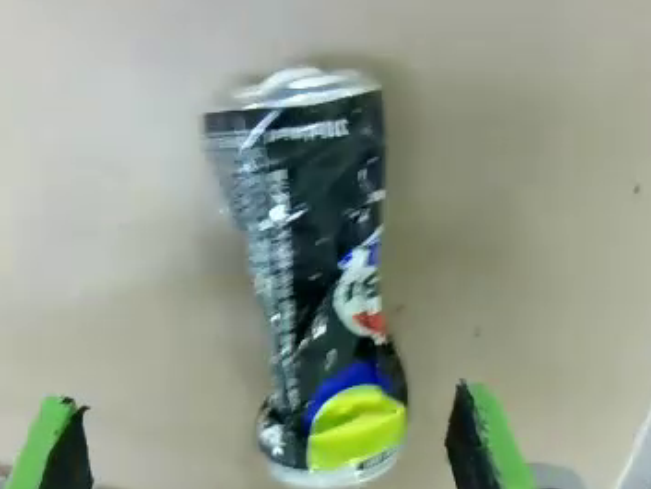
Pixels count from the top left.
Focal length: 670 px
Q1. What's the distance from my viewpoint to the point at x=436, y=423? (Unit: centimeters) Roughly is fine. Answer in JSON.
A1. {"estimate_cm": 27}

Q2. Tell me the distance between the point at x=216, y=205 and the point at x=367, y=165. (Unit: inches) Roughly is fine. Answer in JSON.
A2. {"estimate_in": 3}

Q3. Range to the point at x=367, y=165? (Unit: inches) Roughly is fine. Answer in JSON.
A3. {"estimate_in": 7}

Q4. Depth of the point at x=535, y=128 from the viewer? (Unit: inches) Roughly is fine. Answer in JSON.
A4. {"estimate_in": 9}

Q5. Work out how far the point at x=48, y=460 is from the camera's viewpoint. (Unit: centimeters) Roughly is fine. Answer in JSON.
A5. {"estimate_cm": 11}

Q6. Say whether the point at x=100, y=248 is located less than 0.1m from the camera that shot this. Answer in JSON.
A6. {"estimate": false}

